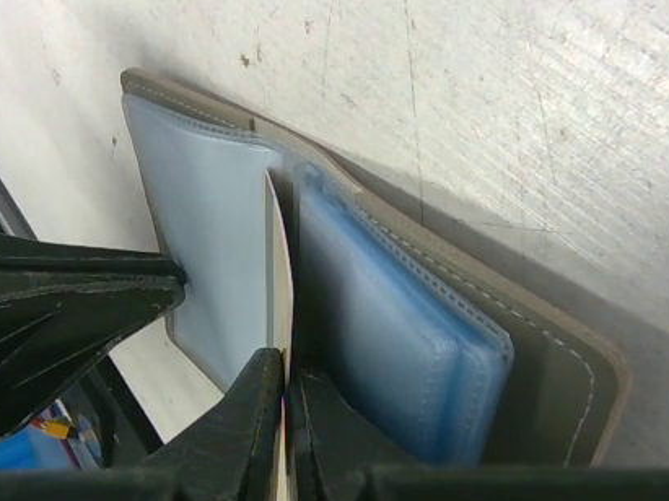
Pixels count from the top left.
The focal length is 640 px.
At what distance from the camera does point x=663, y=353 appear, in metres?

0.095 m

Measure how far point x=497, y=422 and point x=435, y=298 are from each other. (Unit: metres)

0.026 m

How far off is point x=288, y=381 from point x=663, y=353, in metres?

0.071 m

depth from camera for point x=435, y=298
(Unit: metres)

0.115 m

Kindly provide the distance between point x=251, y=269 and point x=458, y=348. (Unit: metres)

0.078 m

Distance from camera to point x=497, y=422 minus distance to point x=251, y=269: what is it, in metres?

-0.054 m

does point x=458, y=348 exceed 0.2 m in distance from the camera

no

